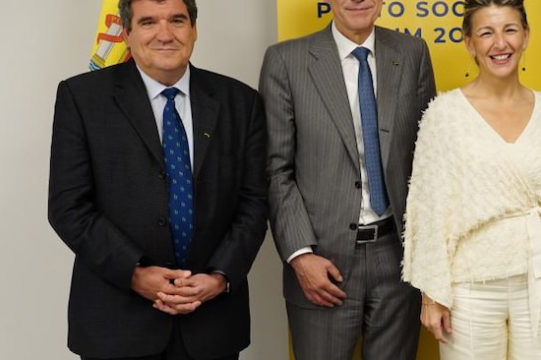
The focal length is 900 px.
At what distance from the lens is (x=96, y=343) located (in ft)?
8.82

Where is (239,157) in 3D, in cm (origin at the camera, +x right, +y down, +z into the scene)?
(-9, -7, 284)

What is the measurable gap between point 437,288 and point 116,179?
99 centimetres

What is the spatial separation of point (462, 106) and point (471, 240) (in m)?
0.40

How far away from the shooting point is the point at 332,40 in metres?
2.99

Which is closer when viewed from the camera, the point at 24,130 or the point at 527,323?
the point at 527,323

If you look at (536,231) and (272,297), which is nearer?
(536,231)

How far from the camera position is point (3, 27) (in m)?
3.58

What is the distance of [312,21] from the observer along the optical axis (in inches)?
130

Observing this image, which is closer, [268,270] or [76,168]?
[76,168]

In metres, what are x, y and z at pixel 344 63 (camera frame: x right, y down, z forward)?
(0.25, -0.38, 3.00)

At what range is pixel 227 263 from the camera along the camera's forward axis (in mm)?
2739

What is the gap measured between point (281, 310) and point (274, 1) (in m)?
1.23

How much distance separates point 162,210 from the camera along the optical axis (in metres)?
2.69

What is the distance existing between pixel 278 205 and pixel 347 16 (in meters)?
0.64

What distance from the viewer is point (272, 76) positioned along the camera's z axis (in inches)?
117

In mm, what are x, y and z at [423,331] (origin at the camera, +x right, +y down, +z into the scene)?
(568, 567, 3303)

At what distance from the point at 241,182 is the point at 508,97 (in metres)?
0.87

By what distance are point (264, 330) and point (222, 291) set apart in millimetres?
976

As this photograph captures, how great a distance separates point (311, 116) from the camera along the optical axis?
2940 millimetres

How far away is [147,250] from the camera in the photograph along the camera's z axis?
2.69 m
